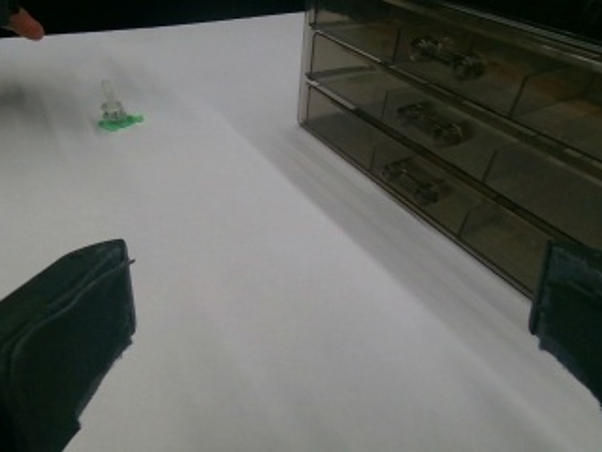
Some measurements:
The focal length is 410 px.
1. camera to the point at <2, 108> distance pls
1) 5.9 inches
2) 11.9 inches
2)
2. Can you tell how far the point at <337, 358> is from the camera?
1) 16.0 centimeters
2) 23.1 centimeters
1)
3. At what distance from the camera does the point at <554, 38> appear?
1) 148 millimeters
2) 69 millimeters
1)
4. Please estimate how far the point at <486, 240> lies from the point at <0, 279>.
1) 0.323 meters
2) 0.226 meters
2)
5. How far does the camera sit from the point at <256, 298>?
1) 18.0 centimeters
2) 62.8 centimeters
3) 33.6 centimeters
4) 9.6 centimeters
1)
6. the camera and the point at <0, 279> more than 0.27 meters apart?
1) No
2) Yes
1)
